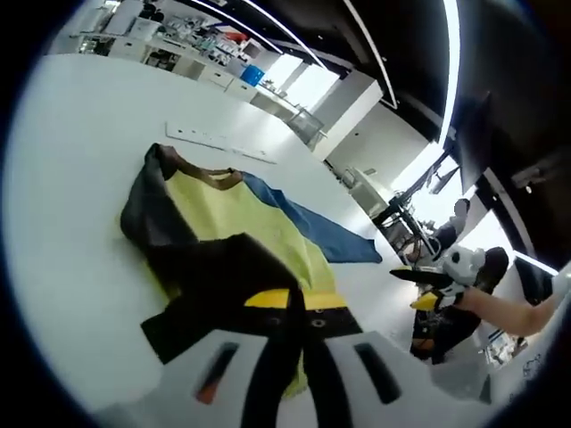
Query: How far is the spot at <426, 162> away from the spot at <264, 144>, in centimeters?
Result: Looks like 490.9 centimeters.
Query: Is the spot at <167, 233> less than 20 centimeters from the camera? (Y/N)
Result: Y
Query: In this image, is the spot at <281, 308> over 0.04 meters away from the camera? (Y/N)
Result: Y
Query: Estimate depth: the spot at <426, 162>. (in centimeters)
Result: I'd estimate 385.1 centimeters.
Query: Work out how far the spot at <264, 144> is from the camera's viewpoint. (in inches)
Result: It's about 21.4 inches away.
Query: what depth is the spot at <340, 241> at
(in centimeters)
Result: I'd say 40.9 centimeters.
